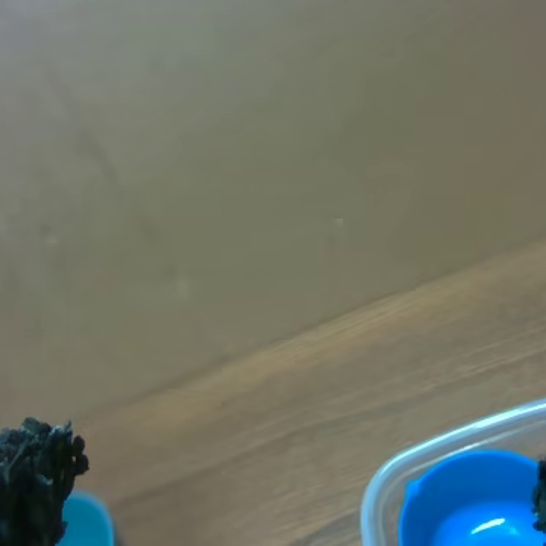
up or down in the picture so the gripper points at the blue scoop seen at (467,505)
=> down
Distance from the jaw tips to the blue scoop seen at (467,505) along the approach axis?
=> 0.132 m
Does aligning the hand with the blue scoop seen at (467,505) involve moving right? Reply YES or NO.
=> YES
